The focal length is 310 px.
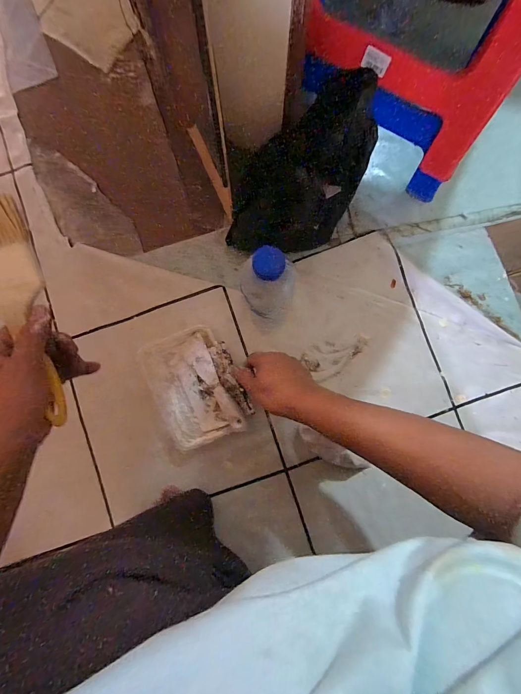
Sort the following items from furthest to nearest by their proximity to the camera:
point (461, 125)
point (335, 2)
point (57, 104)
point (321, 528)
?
1. point (57, 104)
2. point (321, 528)
3. point (461, 125)
4. point (335, 2)

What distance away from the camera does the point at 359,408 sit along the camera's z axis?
0.333m

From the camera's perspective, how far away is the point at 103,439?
1.654 ft

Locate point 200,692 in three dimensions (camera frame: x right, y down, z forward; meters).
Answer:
(-0.026, 0.148, 0.134)

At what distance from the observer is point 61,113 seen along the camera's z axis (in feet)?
1.825

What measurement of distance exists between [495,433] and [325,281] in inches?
14.31

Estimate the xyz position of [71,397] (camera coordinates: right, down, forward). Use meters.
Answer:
(-0.306, 0.082, 0.507)

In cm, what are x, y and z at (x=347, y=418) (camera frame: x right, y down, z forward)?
(9.1, 7.5, 32.6)

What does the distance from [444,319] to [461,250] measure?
122 millimetres

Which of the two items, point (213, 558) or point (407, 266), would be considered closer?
point (213, 558)

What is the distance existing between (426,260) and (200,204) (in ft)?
1.280

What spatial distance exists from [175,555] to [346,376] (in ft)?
1.154

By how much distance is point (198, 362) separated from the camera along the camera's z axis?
1.590 ft

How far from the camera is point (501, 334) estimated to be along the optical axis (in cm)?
51.4

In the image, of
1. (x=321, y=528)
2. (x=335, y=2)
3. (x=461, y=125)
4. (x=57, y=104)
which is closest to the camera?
(x=335, y=2)

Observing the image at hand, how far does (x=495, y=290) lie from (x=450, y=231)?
0.407 ft

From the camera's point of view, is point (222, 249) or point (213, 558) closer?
point (213, 558)

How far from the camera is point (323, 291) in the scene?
52.0 centimetres

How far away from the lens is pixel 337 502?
0.486 m

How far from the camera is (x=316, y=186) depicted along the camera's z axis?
0.475 m

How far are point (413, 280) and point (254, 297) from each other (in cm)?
26.5

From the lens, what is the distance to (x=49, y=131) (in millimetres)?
553
